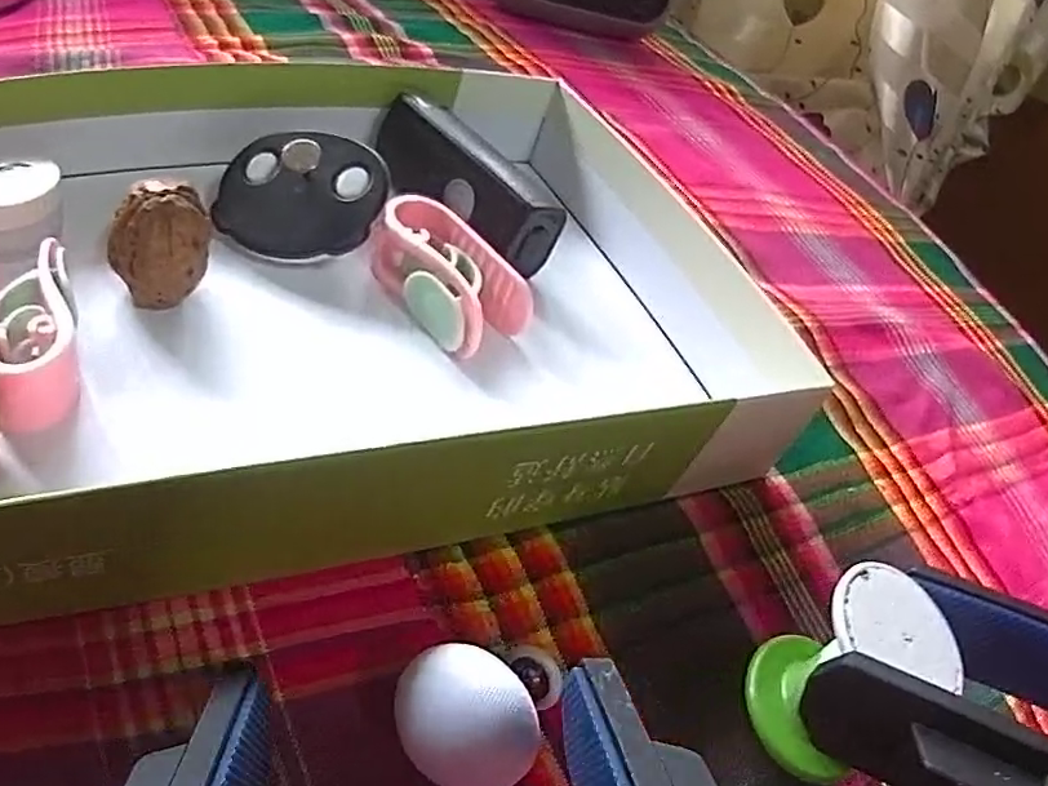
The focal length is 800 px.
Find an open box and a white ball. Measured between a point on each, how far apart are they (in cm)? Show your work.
Open box: pixel (212, 538), depth ≈ 12.7 cm
White ball: pixel (463, 719), depth ≈ 11.6 cm
Offset in the image plane ≈ 4.8 cm
Depth offset = 12.7 - 11.6 = 1.1 cm
Distance = √(offset in the image plane² + depth offset²) = √(4.8² + 1.1²) = 4.9 cm
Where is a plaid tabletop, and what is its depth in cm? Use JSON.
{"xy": [909, 274], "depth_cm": 31.1}
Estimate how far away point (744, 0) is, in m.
0.598
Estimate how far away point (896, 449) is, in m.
0.219
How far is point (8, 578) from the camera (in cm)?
11.5
